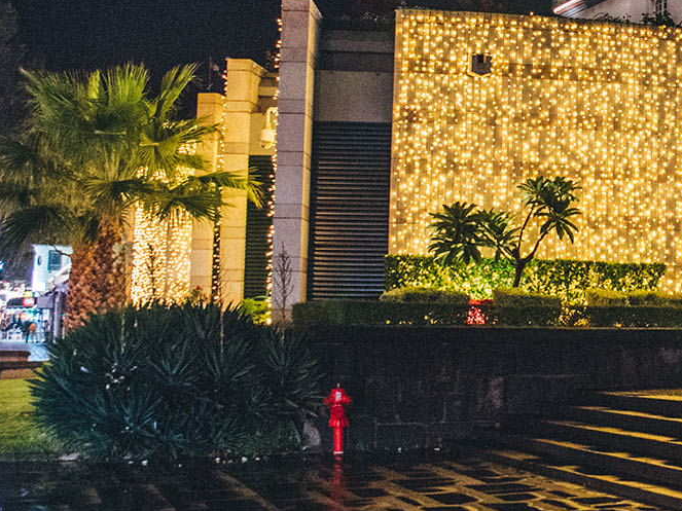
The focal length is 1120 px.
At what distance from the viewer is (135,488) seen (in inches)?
425

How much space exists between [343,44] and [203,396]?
369 inches

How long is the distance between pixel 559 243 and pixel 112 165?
7717 millimetres

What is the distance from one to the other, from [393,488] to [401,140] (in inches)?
384

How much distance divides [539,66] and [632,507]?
1183 centimetres

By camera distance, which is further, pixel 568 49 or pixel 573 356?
pixel 568 49

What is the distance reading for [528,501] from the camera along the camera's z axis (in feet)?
31.1

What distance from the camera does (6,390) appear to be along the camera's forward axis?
2017cm

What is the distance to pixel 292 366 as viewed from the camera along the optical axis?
13.1 metres

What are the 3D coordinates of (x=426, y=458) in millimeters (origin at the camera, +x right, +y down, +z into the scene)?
(969, 2249, 12698)

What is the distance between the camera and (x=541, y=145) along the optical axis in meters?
19.5

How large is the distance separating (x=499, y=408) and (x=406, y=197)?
602 centimetres

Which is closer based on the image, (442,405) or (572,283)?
(442,405)

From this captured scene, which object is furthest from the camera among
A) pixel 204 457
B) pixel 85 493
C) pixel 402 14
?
pixel 402 14

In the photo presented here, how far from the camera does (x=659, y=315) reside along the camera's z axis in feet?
50.4

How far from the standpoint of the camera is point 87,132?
15858mm

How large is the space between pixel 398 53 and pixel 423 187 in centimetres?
238

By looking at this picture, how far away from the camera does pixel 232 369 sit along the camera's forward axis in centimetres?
1282

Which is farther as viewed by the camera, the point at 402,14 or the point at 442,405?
the point at 402,14

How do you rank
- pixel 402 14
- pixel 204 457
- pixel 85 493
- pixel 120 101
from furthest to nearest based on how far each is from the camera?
pixel 402 14 → pixel 120 101 → pixel 204 457 → pixel 85 493

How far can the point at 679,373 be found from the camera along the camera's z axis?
14207 millimetres

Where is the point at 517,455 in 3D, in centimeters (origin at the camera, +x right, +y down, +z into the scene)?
(194, 219, 1230)

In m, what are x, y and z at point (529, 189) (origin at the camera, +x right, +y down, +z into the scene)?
(3.09, -1.07, 18.21)
